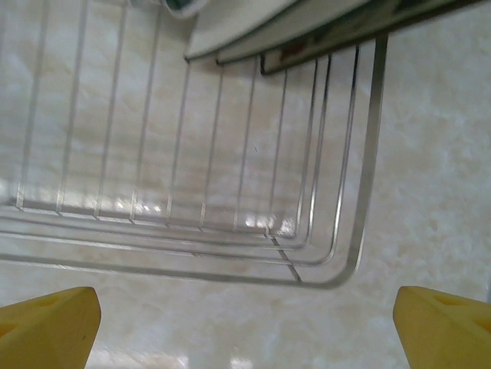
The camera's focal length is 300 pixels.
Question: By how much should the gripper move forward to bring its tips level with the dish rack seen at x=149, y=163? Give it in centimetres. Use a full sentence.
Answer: Measured along the approach axis, the fingertips are short of the dish rack by 19.8 cm.

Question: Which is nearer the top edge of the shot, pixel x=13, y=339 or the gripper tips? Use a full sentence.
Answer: The gripper tips are closer to the top edge than pixel x=13, y=339.

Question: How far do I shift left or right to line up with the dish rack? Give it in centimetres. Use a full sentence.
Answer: I need to move sideways to line up with the dish rack, and the move is 9.1 cm left.

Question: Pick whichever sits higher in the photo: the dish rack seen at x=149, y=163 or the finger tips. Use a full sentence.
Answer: In the photo, the dish rack seen at x=149, y=163 appears higher than the finger tips.

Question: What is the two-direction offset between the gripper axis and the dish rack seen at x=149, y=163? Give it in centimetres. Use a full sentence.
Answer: To center the dish rack seen at x=149, y=163 on the tool axis, the gripper moves 9.1 cm left and 3.1 cm down.

